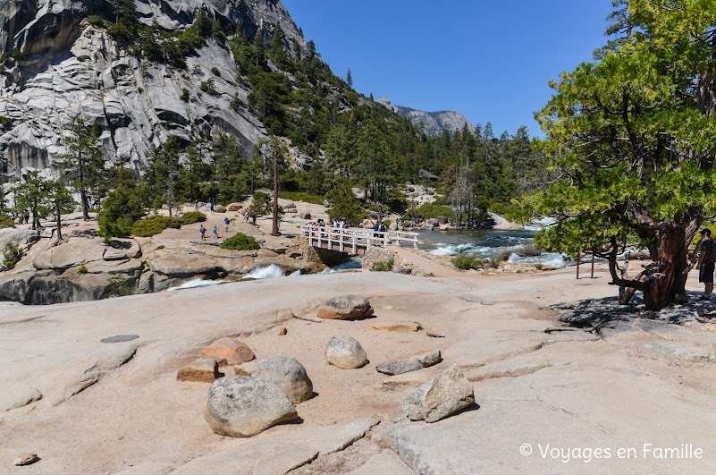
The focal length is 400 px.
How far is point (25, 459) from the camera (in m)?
4.945
